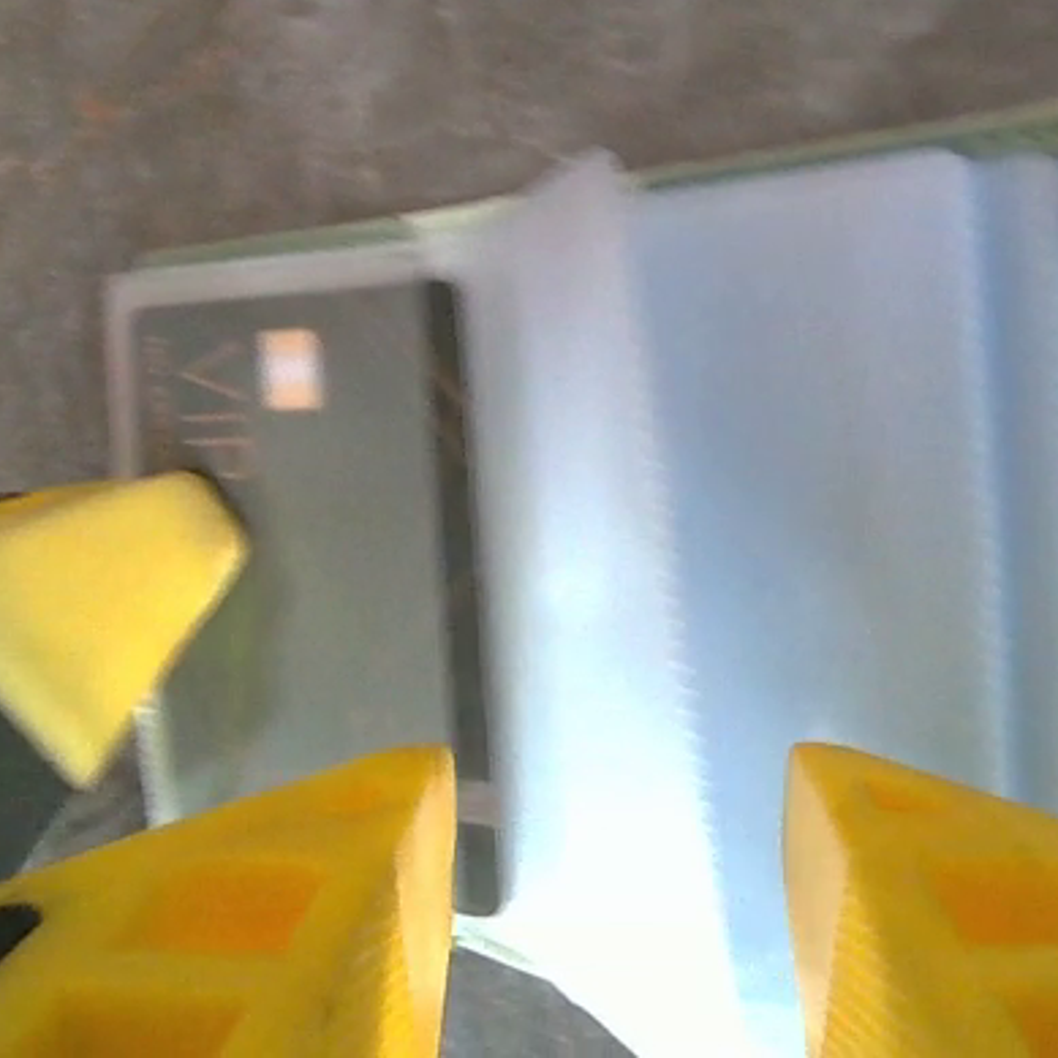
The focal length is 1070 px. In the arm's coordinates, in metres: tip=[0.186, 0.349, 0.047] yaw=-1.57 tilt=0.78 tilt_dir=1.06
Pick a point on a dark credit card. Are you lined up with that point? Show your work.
Dark credit card: pixel (325, 542)
Where the gripper would land, going straight down: (759, 722)
Error right in the picture: about -0.068 m
Error up in the picture: about 0.010 m
Picture right, in the arm's axes = (cos(yaw), sin(yaw)) = (cos(-1.57), sin(-1.57)) = (0.001, -1.000)
Picture up, in the arm's axes = (-sin(yaw), cos(yaw)) = (1.000, 0.001)
Move = error right * picture right + error up * picture up = -0.068 * (0.001, -1.000) + 0.010 * (1.000, 0.001) = (0.010, 0.068) m
Goal = tip + move = (0.186, 0.349) + (0.010, 0.068) = (0.196, 0.417) m
Length of the move = sqrt(0.010^2 + 0.068^2) = 0.069 m
Lined up (within 0.02 m)? 0.069 >= 0.02, so no
